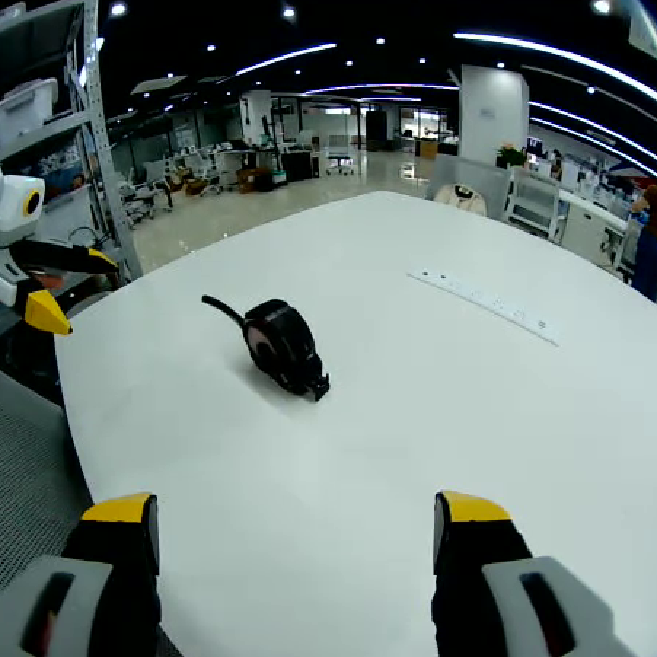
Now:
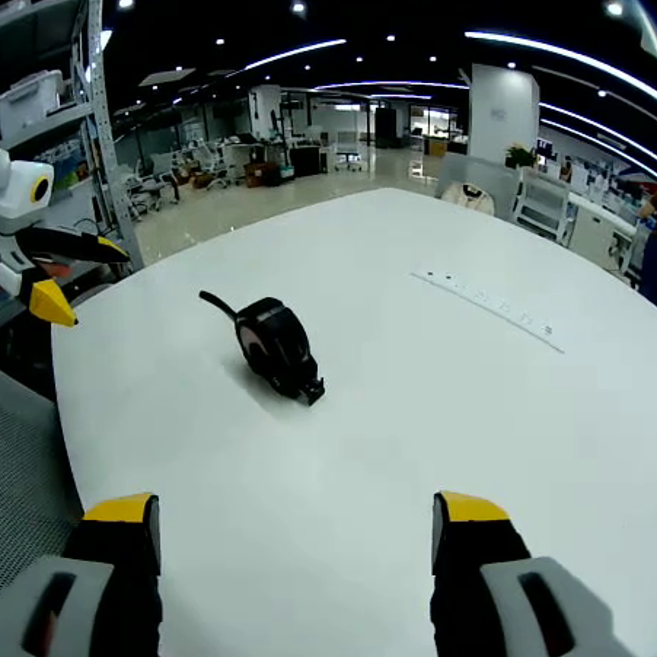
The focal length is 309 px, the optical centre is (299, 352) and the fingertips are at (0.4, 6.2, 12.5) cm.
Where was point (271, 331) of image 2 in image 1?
[278, 330]
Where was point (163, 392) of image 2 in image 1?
[171, 393]
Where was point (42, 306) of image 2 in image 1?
[37, 316]
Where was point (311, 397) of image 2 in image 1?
[318, 392]
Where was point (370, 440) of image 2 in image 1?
[375, 434]
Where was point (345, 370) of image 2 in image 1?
[348, 370]
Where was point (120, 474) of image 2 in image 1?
[124, 474]
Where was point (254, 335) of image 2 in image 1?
[262, 335]
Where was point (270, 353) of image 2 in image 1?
[277, 351]
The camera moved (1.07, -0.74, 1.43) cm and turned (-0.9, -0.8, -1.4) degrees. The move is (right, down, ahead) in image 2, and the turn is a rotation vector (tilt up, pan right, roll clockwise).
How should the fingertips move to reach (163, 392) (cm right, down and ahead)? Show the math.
Same point in image 1: (171, 393)
Lens distortion: too large to triangulate
Estimated depth ≈ 33.6 cm
Right of the camera ≈ -16.0 cm
Down from the camera ≈ 4.7 cm
From the fingertips = (right, down, depth) - fingertips = (-16.0, 4.7, 33.6) - (0.4, 6.2, 12.5) = (-16.4, -1.5, 21.1) cm
Is that point where the fingertips would close? no
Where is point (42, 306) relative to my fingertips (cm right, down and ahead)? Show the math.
Same point in image 1: (37, 316)
Lens distortion: too large to triangulate
Estimated depth ≈ 18.7 cm
Right of the camera ≈ -21.1 cm
Down from the camera ≈ -3.8 cm
From the fingertips = (right, down, depth) - fingertips = (-21.1, -3.8, 18.7) - (0.4, 6.2, 12.5) = (-21.5, -10.0, 6.2) cm
Is that point where the fingertips would close? no
